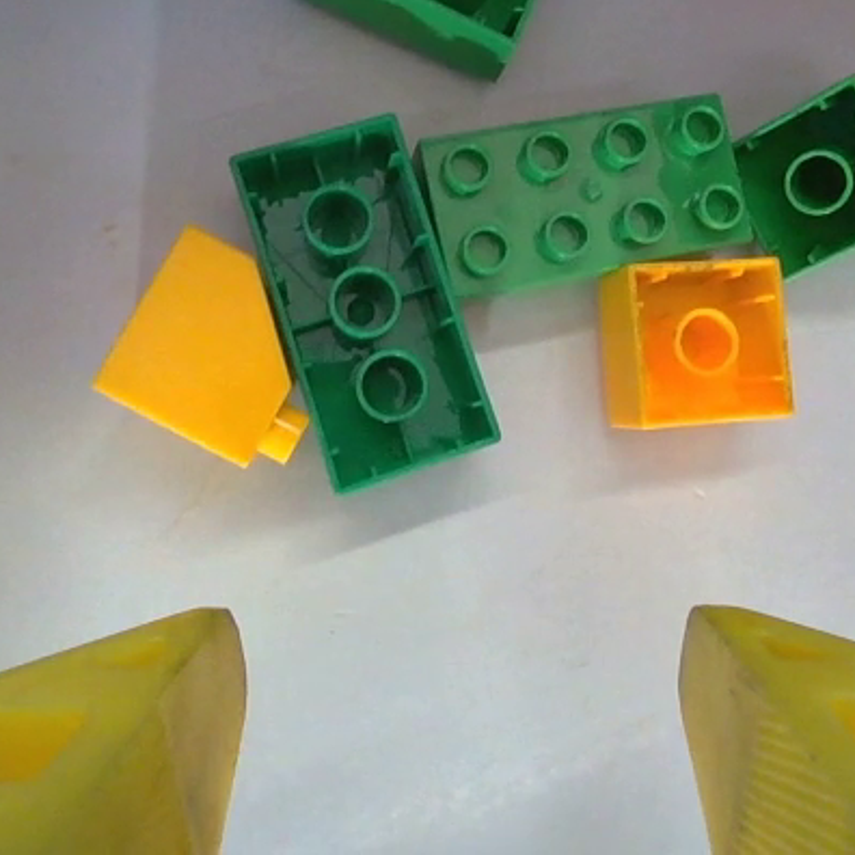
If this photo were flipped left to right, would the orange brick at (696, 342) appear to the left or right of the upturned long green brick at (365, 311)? left
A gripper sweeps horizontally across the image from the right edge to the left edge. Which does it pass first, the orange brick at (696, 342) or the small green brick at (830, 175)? the small green brick
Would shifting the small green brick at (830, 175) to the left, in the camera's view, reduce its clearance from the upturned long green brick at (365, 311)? yes
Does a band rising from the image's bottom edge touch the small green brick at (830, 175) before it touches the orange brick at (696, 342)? no
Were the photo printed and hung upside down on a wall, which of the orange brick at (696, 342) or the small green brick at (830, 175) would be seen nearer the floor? the small green brick
